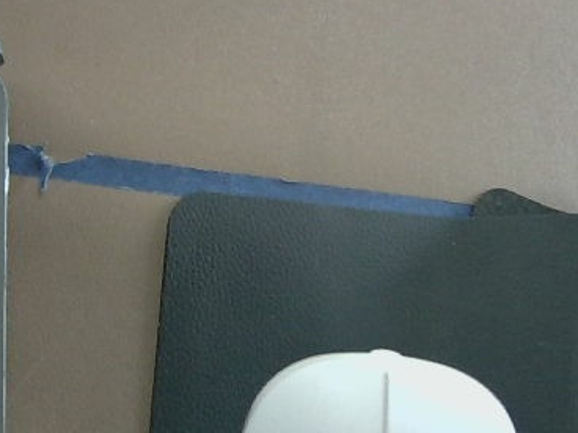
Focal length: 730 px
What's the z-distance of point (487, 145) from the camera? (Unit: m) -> 0.262
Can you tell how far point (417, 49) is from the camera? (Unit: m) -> 0.264
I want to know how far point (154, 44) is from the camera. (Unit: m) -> 0.244
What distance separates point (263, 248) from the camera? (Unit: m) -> 0.234
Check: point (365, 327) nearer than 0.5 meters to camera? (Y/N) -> Y
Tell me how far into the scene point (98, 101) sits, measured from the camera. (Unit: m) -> 0.236
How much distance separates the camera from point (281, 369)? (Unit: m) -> 0.227
